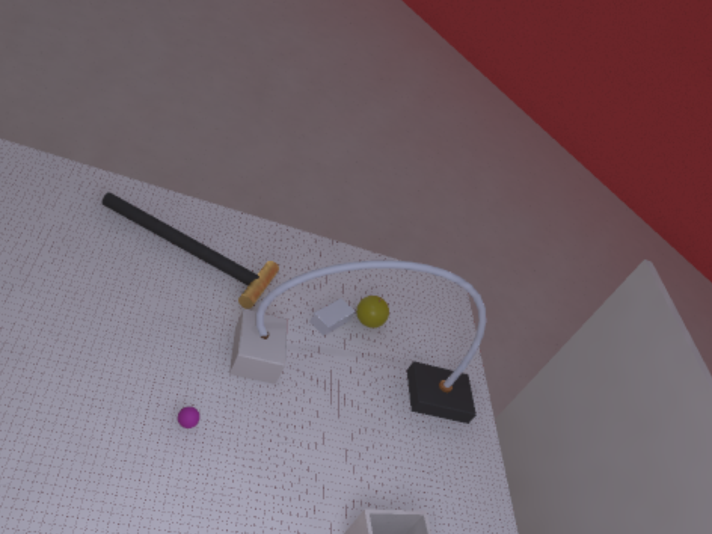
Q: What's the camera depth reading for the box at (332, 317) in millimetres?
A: 1145 mm
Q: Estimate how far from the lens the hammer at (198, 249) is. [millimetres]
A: 1139 mm
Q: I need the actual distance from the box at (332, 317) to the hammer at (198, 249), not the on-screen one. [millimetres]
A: 257 mm
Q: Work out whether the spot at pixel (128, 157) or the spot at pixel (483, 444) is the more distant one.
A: the spot at pixel (128, 157)
